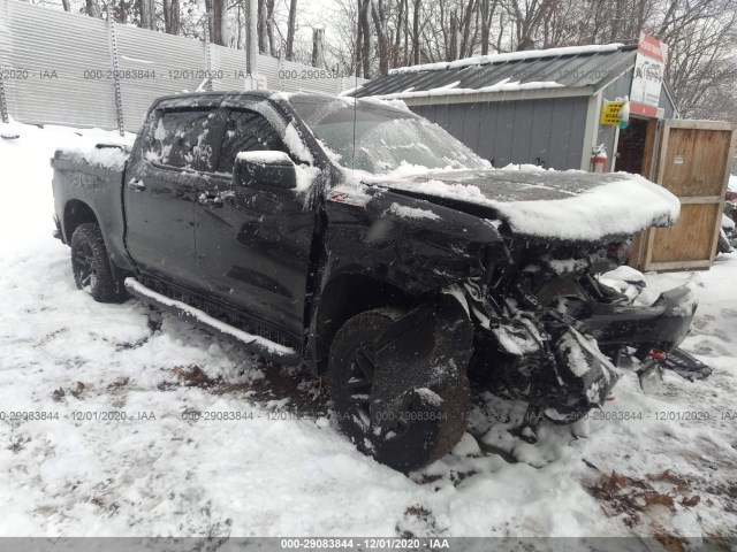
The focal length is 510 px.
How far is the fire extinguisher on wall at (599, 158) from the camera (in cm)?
632.4
